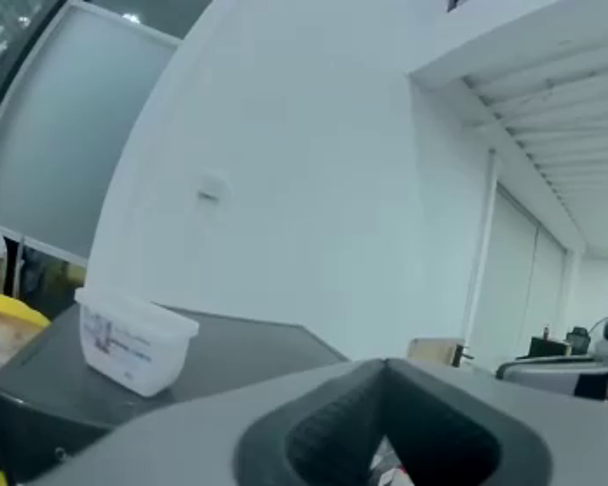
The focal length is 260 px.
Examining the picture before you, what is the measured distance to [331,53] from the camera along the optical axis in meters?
1.205

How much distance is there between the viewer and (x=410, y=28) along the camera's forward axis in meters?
1.376

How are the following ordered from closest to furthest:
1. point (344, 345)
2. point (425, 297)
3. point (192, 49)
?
1. point (192, 49)
2. point (344, 345)
3. point (425, 297)

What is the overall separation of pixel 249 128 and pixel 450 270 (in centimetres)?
154.9

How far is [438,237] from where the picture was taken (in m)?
1.581

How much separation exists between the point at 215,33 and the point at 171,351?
4.176 ft

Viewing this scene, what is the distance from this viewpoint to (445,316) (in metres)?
1.667

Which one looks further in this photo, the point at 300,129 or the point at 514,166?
the point at 514,166

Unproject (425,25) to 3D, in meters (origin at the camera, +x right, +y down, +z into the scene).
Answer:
(0.791, -1.626, 1.427)

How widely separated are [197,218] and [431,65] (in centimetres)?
151.0

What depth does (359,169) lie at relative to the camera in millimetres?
1316

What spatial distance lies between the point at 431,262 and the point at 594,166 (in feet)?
6.901

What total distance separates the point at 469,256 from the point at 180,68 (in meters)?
2.137

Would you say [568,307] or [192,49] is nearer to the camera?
[192,49]

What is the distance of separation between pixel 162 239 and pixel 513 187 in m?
2.979

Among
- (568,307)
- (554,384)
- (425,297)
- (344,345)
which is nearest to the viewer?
(554,384)

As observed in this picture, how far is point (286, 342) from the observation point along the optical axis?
0.655 metres

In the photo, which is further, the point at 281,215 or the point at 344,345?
the point at 344,345

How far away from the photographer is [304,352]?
602 millimetres

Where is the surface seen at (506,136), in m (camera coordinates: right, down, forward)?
(1.723, -0.959, 1.736)

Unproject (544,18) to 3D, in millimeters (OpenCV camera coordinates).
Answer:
(987, -1036, 605)

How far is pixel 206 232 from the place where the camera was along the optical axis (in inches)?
42.73

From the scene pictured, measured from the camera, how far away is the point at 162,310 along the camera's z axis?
36.4 cm
